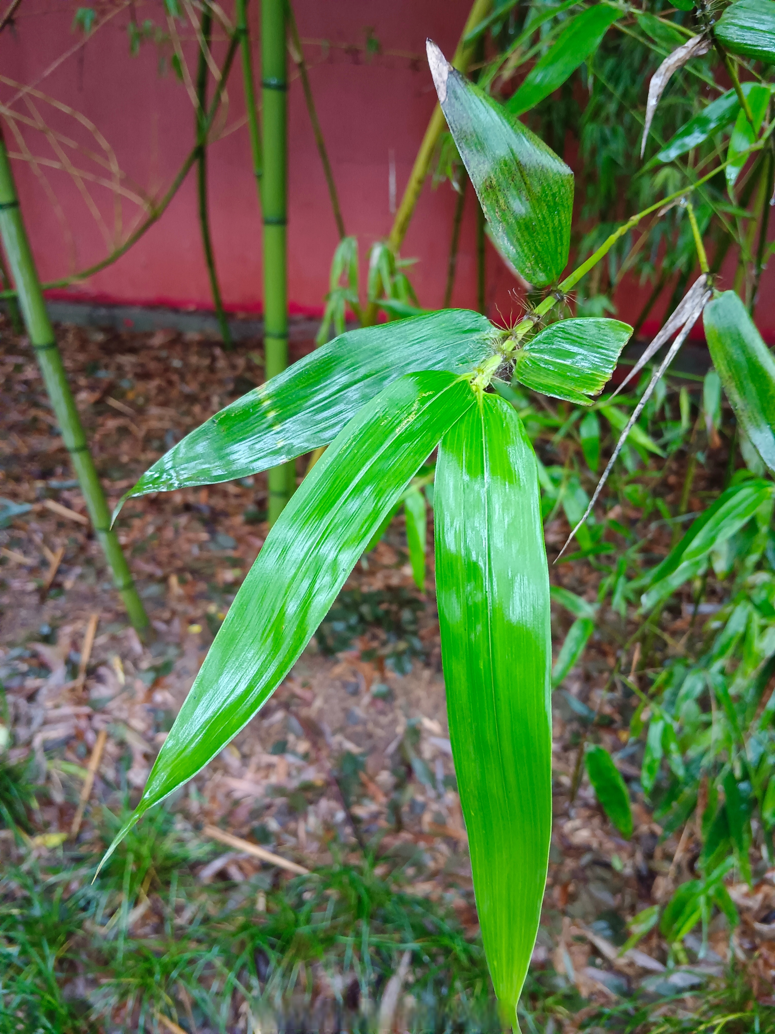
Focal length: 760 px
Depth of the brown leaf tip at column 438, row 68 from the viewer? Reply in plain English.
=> The depth is 10 in.
